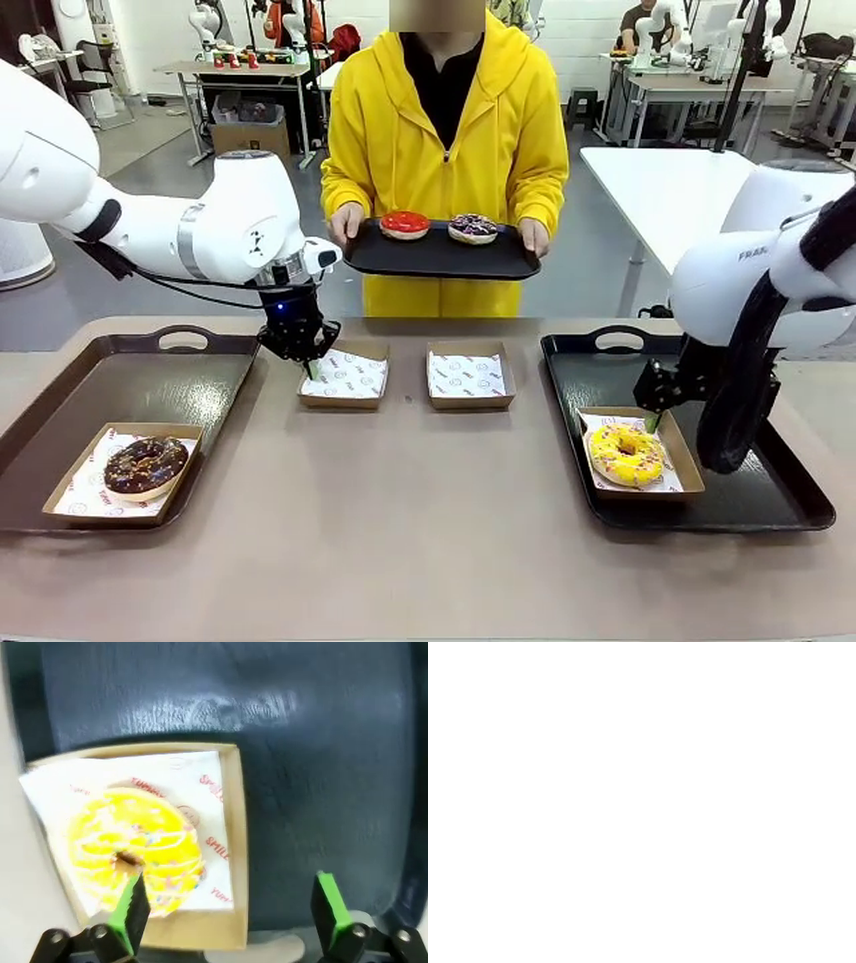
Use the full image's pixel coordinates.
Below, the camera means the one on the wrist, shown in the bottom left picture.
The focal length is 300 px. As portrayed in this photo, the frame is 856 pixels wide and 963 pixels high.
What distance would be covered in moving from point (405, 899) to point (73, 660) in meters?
0.309

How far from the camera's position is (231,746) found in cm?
18.3

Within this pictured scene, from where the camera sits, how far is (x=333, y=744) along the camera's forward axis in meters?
0.179

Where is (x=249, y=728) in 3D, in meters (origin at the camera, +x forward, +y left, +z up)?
(0.180, -0.022, 0.045)

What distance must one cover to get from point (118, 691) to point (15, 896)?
244 mm

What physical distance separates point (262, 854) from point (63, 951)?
0.153 meters

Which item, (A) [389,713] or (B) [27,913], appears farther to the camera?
(B) [27,913]

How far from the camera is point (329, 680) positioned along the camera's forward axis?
6.51 inches

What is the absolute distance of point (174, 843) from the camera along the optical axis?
174 mm

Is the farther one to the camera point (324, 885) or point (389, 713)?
point (389, 713)

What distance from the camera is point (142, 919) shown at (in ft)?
0.406

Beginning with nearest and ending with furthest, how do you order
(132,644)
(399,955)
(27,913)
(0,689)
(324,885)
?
(399,955) → (324,885) → (132,644) → (0,689) → (27,913)

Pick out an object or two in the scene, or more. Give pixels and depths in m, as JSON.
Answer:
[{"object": "yellow donut", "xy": [135, 842], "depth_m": 0.175}]

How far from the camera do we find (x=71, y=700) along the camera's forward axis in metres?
0.182

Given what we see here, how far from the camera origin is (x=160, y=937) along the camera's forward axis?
0.211 metres

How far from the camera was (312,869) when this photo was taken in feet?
0.695

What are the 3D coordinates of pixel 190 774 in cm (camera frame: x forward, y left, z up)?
(16.7, 1.3, 1.5)

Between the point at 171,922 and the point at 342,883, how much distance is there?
135 millimetres
